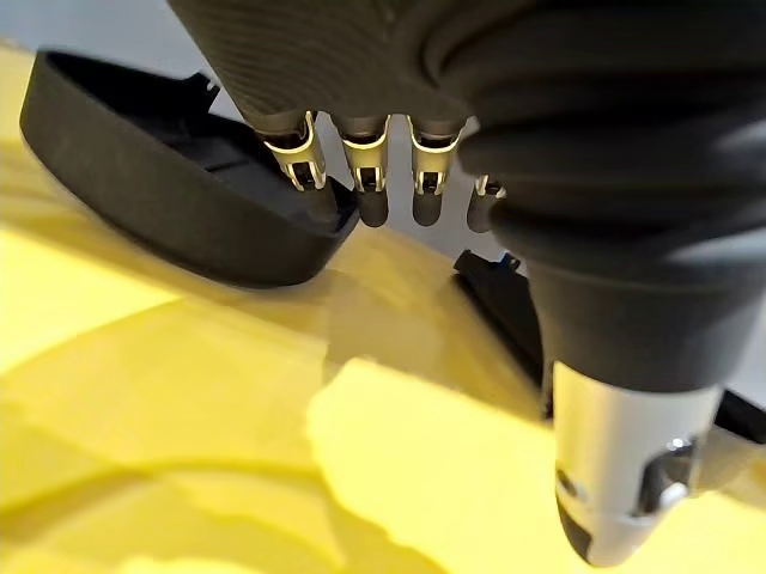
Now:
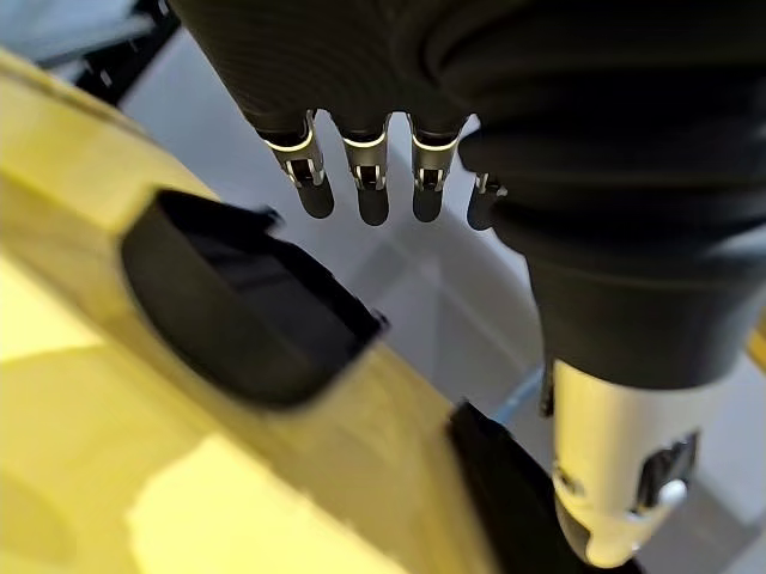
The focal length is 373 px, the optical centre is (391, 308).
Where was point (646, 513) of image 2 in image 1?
on the gripper
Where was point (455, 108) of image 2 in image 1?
on the gripper
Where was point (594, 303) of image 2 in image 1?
on the gripper
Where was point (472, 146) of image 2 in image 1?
on the gripper
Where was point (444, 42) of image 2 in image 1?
on the gripper
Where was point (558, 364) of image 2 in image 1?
on the gripper
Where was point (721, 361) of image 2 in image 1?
on the gripper
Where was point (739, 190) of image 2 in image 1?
on the gripper
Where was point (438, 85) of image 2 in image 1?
on the gripper
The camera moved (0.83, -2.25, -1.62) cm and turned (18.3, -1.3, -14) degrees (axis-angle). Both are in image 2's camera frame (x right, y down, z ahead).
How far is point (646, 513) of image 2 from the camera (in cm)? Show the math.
Match in image 1: it moves with the camera, so can't triangulate
Depth by eye ~ 7.9 cm
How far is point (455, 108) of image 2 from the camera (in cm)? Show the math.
Match in image 1: it moves with the camera, so can't triangulate
Depth by eye ~ 7.4 cm
